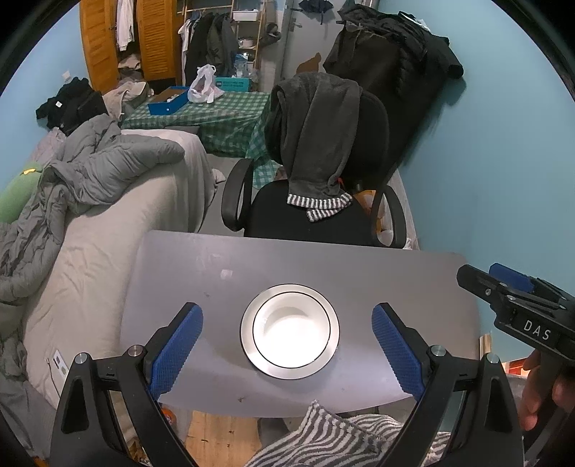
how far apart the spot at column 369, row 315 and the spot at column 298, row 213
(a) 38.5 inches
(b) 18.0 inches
b
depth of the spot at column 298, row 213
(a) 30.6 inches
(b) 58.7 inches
a
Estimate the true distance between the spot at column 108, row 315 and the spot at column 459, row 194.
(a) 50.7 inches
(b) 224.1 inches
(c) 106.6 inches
a
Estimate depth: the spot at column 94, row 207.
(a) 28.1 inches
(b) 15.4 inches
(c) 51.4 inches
a
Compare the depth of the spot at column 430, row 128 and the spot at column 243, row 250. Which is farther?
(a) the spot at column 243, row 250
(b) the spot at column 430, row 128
b
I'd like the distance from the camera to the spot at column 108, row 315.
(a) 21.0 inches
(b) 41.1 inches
a
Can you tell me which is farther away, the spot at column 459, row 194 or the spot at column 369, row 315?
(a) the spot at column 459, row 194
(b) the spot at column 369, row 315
a
